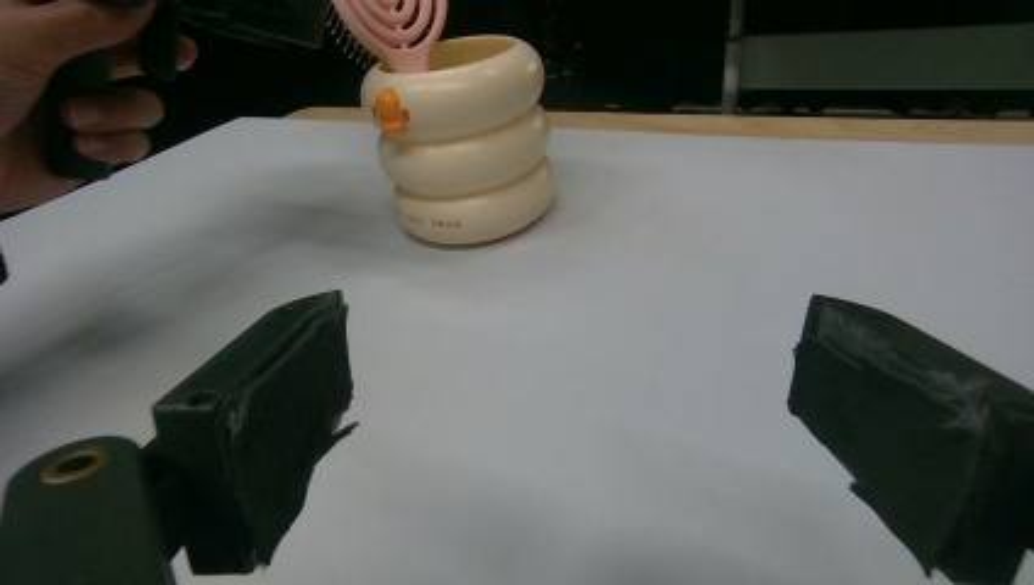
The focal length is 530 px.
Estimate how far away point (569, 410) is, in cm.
20.3
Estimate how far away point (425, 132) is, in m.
0.268
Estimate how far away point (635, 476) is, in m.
0.177
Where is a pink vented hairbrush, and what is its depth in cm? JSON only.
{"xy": [396, 28], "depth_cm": 26.7}
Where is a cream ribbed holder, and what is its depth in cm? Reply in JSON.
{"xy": [462, 120], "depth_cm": 26.5}
